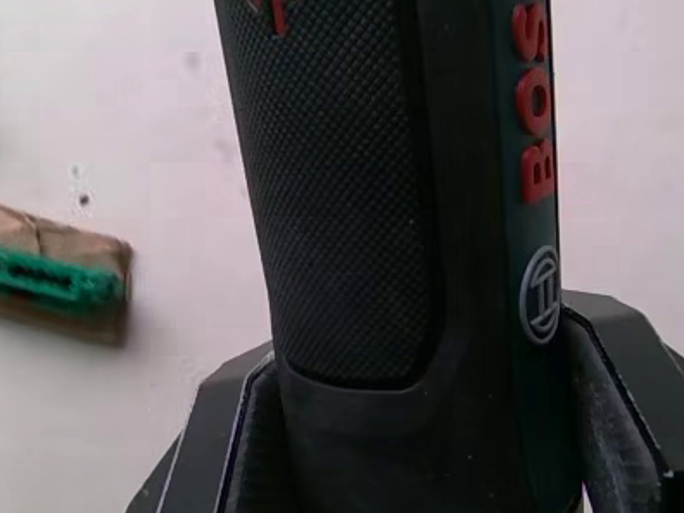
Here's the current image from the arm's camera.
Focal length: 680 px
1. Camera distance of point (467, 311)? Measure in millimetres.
Depth: 68 mm.
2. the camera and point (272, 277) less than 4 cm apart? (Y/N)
N
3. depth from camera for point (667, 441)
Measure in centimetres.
Around 6.0 cm.
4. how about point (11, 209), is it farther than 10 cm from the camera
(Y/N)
Y
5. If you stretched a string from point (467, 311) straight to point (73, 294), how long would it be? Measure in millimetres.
Roughly 130 mm in a straight line.
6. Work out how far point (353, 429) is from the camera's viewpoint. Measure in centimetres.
About 7.3 cm from the camera.
